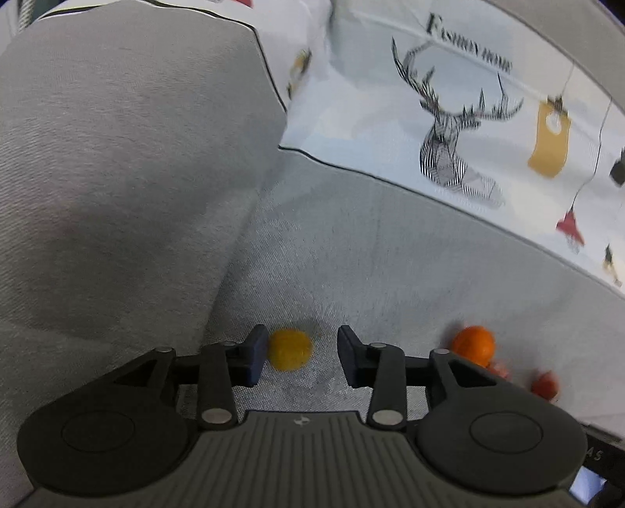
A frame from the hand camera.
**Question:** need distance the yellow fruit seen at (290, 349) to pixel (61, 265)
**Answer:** 0.137 m.

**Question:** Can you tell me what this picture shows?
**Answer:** A black robot gripper is open around a small round yellow object on grey fabric, with orange and reddish round objects to the right and a white printed cloth with a deer drawing behind.

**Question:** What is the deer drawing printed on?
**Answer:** The deer drawing is on the white cloth.

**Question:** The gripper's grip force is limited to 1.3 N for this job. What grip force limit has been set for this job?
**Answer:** 1.3 N

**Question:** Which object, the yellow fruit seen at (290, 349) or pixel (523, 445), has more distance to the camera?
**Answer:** The yellow fruit seen at (290, 349).

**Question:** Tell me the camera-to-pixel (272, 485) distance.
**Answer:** 0.041 m.

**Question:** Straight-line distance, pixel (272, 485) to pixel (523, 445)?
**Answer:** 0.053 m.

